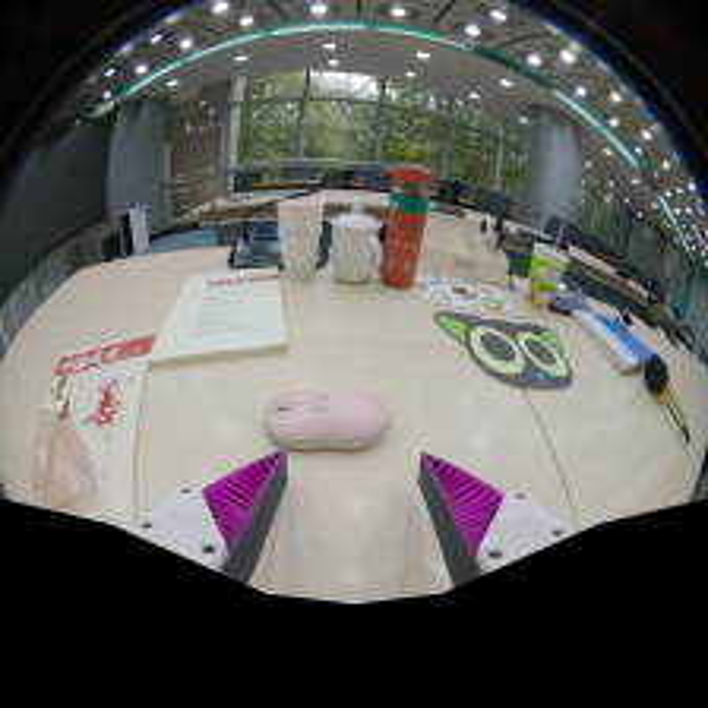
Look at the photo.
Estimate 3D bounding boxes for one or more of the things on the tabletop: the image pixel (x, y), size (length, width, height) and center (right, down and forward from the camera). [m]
1. cat face mouse pad: [333, 415]; [0.101, 0.050, 0.030]; [-0.023, 0.055, 0.226] m

